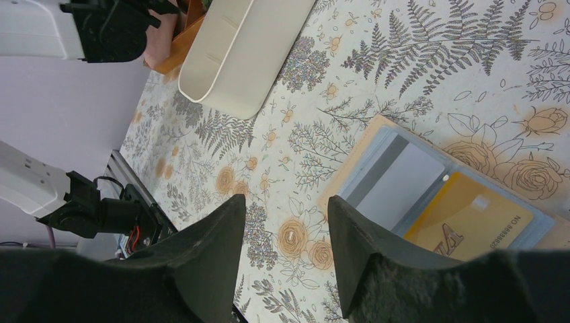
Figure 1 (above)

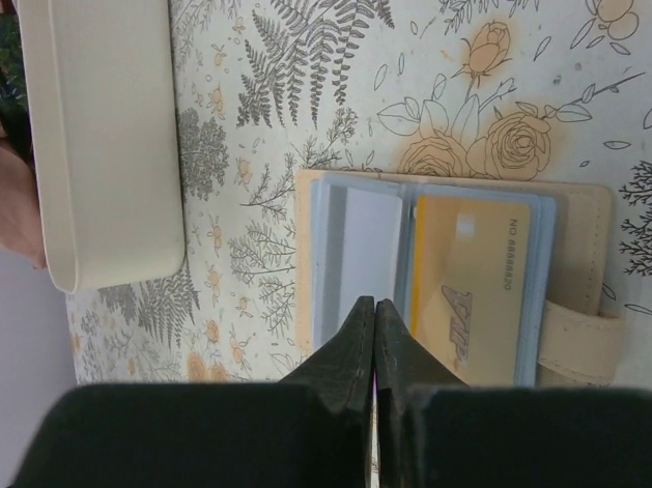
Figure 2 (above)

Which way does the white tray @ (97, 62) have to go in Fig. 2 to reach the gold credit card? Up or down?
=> down
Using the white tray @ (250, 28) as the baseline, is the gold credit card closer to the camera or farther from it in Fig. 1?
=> closer
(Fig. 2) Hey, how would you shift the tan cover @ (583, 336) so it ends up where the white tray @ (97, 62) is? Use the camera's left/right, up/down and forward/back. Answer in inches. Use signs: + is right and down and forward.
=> [-10.4, -6.3, 6.3]
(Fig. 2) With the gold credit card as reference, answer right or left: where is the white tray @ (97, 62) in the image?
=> left
